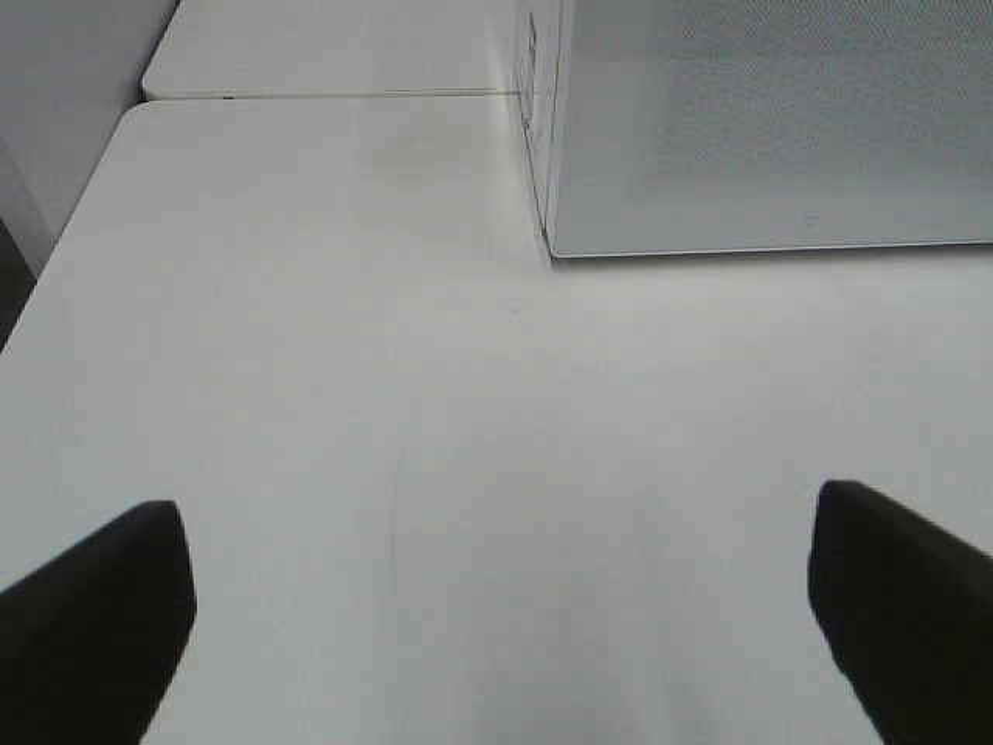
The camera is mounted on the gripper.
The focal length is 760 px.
Q1. How far is it from the fingertips to the microwave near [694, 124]? [centimetres] Roughly is fine. Format: JSON
A1. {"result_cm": 40}

